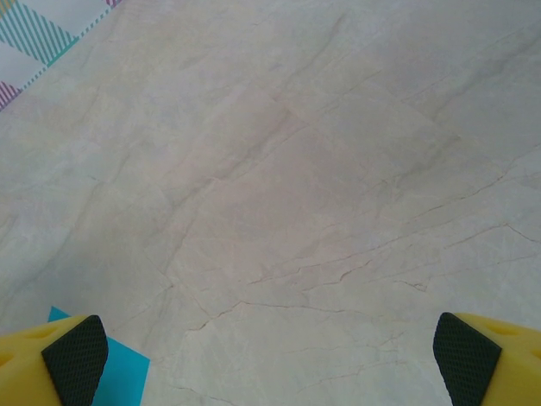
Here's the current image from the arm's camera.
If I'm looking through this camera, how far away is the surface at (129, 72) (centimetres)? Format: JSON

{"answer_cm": 44.3}

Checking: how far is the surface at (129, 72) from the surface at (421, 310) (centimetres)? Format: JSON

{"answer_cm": 43.4}

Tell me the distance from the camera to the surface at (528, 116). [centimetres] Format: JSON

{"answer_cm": 21.6}

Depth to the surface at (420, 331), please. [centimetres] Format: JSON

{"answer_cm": 22.1}

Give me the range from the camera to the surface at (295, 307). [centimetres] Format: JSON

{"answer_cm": 26.6}

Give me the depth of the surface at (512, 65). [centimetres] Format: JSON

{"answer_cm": 22.6}

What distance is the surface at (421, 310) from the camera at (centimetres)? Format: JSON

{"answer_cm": 22.4}

